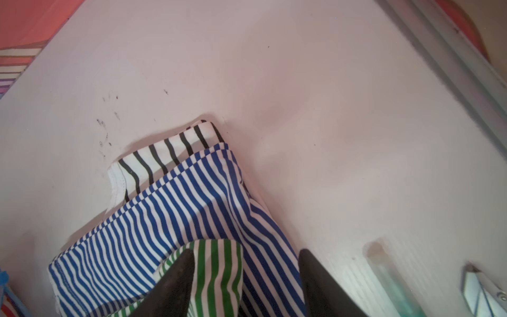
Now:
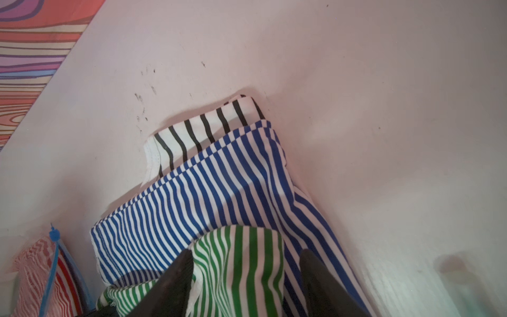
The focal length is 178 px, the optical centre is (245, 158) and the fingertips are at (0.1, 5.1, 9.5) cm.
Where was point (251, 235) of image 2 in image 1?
[213, 247]
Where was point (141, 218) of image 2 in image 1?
[106, 246]
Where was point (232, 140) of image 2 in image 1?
[194, 162]
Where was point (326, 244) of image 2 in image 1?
[279, 246]
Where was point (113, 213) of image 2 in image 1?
[75, 244]
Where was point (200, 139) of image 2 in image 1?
[165, 162]
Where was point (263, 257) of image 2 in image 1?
[223, 264]
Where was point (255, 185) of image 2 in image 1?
[217, 201]
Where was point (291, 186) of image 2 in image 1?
[247, 199]
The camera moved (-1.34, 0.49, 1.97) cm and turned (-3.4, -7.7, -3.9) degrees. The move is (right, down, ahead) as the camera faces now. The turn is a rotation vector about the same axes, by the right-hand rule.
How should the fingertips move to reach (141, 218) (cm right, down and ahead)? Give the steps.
In image 1: (106, 246)
Lens distortion: small
With the camera's turn undone = (106, 246) rotated by (3.4, 7.7, 3.9) degrees = (139, 218)
Shift in x = 139 - 141 = -2 px, too small to triangulate
Depth ~ 19.8 cm
Right of the camera ~ -11.6 cm
Down from the camera ~ 6.3 cm
Offset = (right, down, depth) - fingertips = (-11.6, 6.3, 19.8) - (0.1, 5.1, 9.5) = (-11.7, 1.2, 10.3) cm
Would the fingertips close on that exact spot? no
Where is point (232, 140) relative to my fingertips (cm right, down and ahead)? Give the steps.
In image 1: (194, 162)
Lens distortion: small
With the camera's turn undone = (194, 162) rotated by (3.4, 7.7, 3.9) degrees = (219, 149)
Shift in x = 219 - 232 = -13 px
Pixels from centre = 219 - 245 = -26 px
Depth = (focal length * move right - pixels from centre * move ahead) / shift = (178 * (-1.34) - (-26) * 1.97) / (-13) = (-238.52 - (-51.22)) / (-13) = -187.3 / (-13) = 14.4 cm
Right of the camera = (x - centre x) * depth / focal length = (232 - 245) * 14.4 / 178 = -1.1 cm
Down from the camera = (y - centre y) * depth / focal length = (140 - 158) * 14.4 / 178 = -1.5 cm
Offset = (right, down, depth) - fingertips = (-1.1, -1.5, 14.4) - (0.1, 5.1, 9.5) = (-1.2, -6.6, 4.9) cm
Would the fingertips close on that exact spot? no
